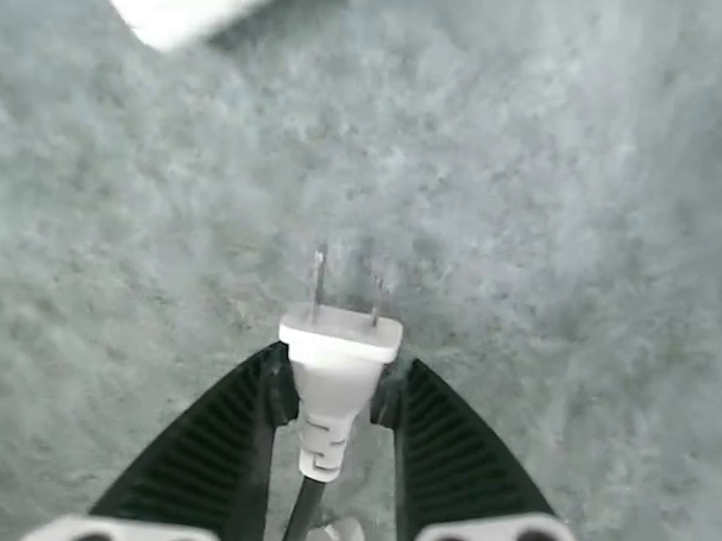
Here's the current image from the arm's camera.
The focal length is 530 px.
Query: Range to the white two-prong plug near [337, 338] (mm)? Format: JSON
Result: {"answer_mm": 109}
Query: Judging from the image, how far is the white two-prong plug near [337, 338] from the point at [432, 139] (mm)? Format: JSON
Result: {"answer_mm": 45}
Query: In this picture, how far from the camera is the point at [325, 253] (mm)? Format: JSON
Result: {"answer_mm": 122}
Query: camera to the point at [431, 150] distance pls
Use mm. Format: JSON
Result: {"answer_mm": 110}
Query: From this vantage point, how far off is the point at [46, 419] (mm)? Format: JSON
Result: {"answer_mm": 144}
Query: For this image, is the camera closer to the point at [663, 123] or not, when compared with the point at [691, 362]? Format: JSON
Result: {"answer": true}
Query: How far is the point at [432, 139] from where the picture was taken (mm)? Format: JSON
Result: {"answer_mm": 109}
